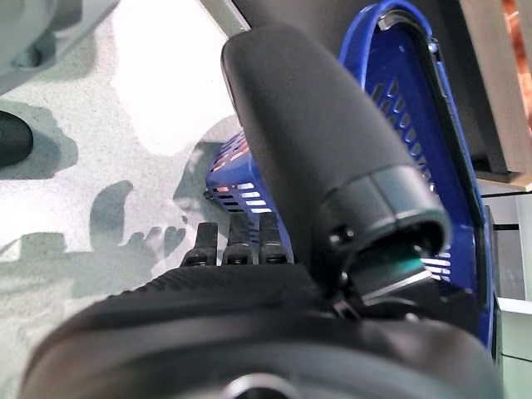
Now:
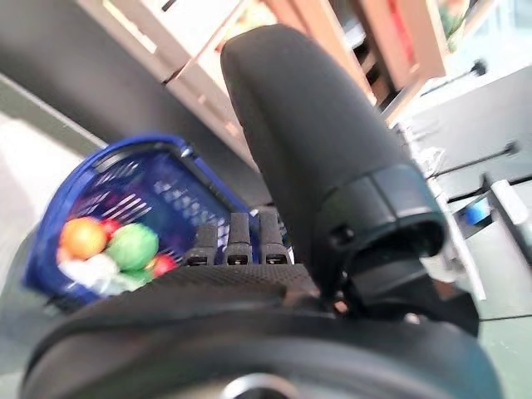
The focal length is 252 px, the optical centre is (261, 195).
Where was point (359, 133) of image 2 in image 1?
on the gripper
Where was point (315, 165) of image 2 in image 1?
on the gripper
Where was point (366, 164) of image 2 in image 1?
on the gripper
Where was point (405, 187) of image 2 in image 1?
on the gripper
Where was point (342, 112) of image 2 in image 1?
on the gripper
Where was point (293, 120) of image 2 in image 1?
on the gripper
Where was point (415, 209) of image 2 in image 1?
on the gripper
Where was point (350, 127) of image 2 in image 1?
on the gripper
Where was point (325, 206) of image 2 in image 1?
on the gripper
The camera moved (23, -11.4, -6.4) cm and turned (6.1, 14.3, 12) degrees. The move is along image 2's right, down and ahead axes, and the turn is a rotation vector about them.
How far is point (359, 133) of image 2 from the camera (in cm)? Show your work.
Same point in image 1: it moves with the camera, so can't triangulate
Depth ~ 5.8 cm
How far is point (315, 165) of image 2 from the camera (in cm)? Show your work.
Same point in image 1: it moves with the camera, so can't triangulate
Depth ~ 5.8 cm
